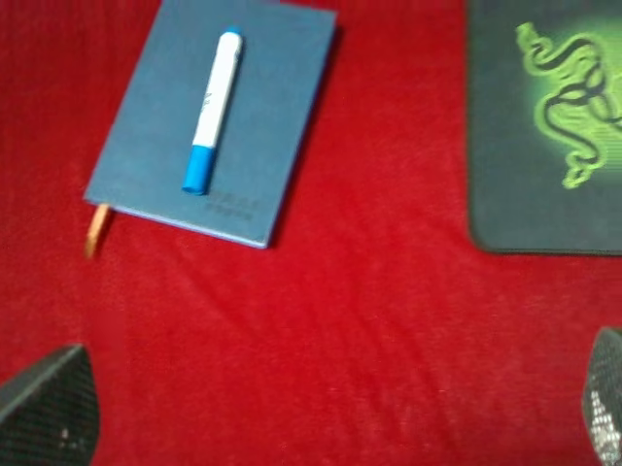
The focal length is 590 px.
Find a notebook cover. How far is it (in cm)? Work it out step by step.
Position in the image: (139, 172)
Opposite edges: (130, 82), (302, 135)
Apparent size = sqrt((302 - 130)**2 + (135 - 82)**2) = 180 px
True size ~ 15.0 cm
Depth = focal length * true size / apparent size = 590 * 15.0 / 180 = 49.2 cm
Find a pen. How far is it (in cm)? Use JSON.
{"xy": [229, 44], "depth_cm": 48.3}
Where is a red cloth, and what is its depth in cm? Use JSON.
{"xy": [372, 340], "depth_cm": 45.3}
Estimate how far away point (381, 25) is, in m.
0.517
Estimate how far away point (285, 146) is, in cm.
47.3
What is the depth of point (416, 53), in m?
0.510
